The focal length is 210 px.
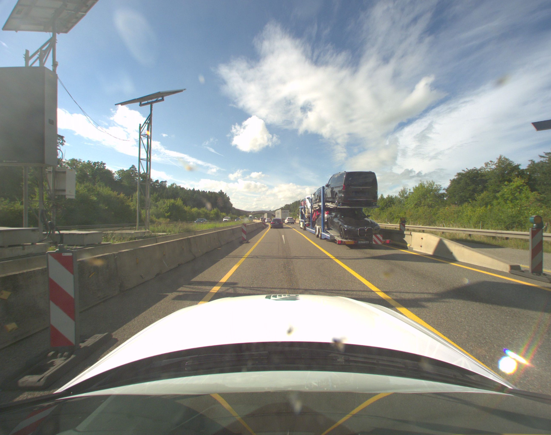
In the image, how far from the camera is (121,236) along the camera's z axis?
7352 mm

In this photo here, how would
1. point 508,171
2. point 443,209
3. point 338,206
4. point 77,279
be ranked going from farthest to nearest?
1. point 508,171
2. point 443,209
3. point 338,206
4. point 77,279

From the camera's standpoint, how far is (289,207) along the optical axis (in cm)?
6276

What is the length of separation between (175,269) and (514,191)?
154ft

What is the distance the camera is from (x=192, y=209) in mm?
67865

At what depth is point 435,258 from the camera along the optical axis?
24.1 ft

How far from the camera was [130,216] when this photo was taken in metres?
35.5

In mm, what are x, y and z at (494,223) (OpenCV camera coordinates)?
(20383, 646, 19503)

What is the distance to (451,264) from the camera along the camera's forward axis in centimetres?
641

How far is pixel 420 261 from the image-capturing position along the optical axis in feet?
22.7

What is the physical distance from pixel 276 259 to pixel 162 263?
358cm

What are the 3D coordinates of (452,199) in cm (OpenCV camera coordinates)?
(6114, -599, 7295)

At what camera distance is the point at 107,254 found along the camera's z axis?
5708 millimetres

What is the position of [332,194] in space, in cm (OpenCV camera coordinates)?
(342, -136, 1319)

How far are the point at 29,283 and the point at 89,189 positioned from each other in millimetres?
38365

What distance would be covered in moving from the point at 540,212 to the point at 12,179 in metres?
86.3

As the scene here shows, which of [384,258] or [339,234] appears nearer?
[384,258]

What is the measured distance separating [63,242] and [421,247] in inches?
482

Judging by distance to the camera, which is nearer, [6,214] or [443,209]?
[6,214]

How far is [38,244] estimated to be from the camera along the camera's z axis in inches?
173

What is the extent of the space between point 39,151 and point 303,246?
369 inches

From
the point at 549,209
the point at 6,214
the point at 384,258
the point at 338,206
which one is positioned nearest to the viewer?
the point at 384,258
